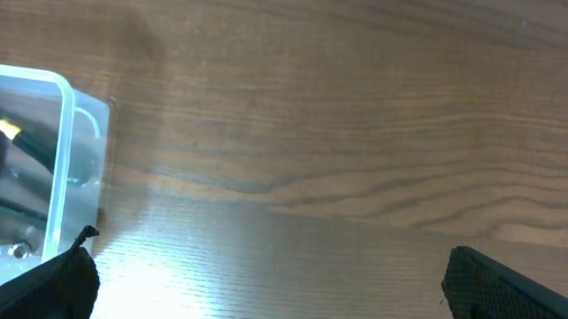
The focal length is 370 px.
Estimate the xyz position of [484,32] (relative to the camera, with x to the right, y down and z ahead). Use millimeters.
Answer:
(199, -127, 364)

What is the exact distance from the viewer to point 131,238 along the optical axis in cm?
35.4

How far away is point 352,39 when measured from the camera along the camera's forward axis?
359 millimetres

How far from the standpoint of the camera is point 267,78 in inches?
14.03

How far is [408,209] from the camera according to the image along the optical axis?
365 mm

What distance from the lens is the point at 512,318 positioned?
0.238 ft

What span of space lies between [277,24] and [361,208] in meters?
0.200

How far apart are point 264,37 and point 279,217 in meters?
0.178

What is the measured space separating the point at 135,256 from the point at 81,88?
17.5 cm

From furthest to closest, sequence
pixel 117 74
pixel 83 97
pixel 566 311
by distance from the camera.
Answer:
1. pixel 117 74
2. pixel 83 97
3. pixel 566 311

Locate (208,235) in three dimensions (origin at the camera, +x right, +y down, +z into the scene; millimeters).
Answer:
(-74, 74, 357)

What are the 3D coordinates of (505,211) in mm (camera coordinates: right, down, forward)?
(217, 51, 369)

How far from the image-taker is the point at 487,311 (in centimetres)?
8.0

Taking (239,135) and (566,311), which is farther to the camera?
(239,135)

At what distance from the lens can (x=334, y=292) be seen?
1.193 feet

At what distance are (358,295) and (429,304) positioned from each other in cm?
7.0

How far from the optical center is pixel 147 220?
35.5cm

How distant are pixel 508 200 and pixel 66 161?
39.7 centimetres

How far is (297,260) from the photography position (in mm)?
362

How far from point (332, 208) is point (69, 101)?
246 mm

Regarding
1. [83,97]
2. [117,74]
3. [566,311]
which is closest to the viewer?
[566,311]

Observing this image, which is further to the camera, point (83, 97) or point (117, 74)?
point (117, 74)

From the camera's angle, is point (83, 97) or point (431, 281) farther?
point (431, 281)
